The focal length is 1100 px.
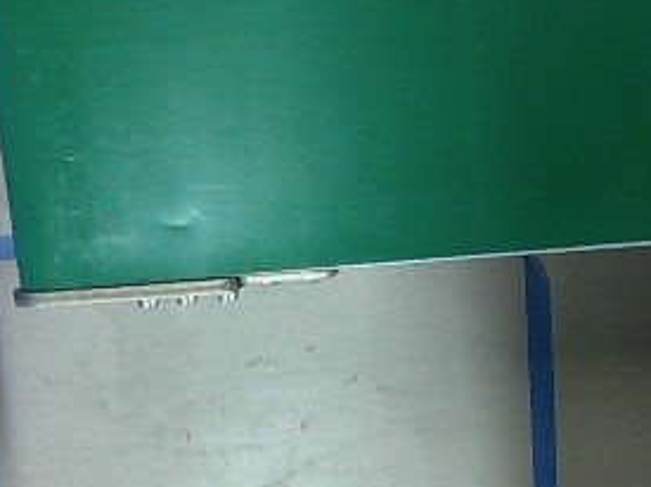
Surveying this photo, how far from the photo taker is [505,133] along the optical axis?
1.224ft

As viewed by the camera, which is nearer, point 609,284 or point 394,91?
point 394,91

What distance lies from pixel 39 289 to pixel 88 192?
0.129 feet

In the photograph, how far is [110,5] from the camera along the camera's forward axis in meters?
0.383

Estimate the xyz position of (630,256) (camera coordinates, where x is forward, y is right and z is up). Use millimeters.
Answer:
(439, 125, -5)

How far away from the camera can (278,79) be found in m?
0.380

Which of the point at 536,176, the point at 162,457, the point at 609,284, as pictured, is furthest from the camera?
the point at 162,457

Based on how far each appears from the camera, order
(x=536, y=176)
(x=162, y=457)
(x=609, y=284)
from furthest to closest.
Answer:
(x=162, y=457), (x=609, y=284), (x=536, y=176)

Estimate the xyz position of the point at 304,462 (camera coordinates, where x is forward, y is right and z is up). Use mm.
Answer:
(468, -9, -93)

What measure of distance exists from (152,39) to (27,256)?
0.088 metres

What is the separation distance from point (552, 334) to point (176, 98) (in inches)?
7.10

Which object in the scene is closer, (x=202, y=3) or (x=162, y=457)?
(x=202, y=3)

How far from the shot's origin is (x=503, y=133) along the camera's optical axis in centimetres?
37.3

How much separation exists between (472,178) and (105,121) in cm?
12.8

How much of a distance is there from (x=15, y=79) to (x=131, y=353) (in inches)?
5.22

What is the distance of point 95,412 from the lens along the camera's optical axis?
0.476m

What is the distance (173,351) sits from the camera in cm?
46.8

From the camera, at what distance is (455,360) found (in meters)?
0.454

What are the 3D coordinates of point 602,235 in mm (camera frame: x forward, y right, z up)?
(372, 96, 3)

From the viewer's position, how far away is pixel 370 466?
1.525 ft

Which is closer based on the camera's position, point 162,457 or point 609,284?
point 609,284

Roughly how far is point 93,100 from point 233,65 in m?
0.050

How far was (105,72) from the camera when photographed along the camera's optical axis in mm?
386
